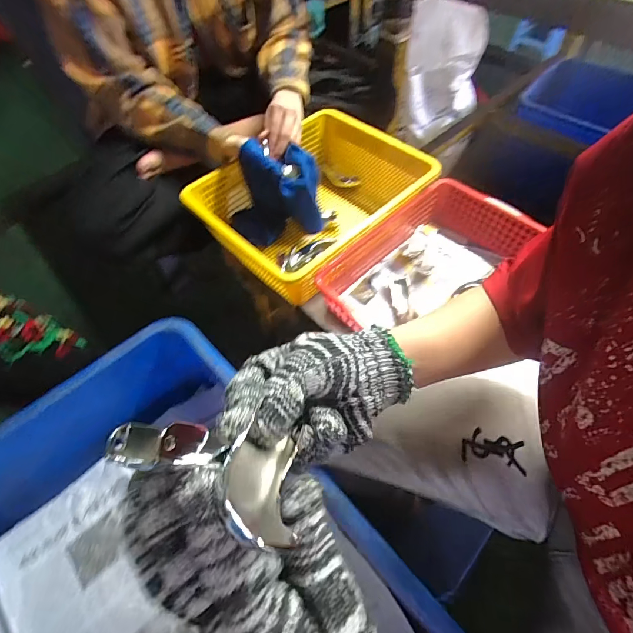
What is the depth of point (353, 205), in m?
0.628
